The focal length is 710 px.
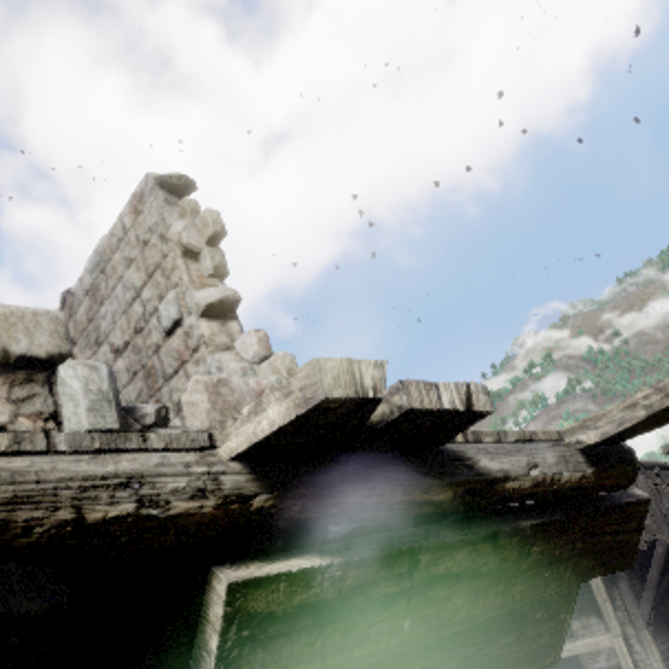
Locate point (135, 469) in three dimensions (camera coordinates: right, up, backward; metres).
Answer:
(-0.56, -0.39, -1.98)

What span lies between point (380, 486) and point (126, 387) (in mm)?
6512

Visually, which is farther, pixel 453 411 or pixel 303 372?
pixel 453 411

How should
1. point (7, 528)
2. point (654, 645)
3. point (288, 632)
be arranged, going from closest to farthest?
1. point (7, 528)
2. point (288, 632)
3. point (654, 645)

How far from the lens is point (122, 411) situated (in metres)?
4.44

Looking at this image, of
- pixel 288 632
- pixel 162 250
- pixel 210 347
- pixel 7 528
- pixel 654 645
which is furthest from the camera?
pixel 654 645

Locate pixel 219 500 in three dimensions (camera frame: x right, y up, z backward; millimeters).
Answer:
(-347, -509, -2094)

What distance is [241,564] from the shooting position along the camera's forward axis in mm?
2187

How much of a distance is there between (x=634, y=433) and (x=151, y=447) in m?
2.53

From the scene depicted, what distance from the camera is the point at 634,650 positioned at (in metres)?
24.3

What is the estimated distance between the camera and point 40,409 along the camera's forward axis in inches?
160

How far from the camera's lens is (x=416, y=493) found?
2647 millimetres

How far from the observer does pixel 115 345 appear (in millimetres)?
8785

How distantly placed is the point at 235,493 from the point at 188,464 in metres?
0.17

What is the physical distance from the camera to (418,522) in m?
3.14

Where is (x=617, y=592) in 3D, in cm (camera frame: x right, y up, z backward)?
(1054, -970, -2513)

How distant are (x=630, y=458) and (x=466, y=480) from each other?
1.42 m

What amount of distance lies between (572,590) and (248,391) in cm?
253

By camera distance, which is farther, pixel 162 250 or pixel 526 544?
pixel 162 250

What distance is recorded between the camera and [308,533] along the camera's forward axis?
2.46 m

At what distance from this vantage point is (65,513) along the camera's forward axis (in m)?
1.80

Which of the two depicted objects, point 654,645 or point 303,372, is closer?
point 303,372

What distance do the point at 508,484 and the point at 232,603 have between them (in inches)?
57.2
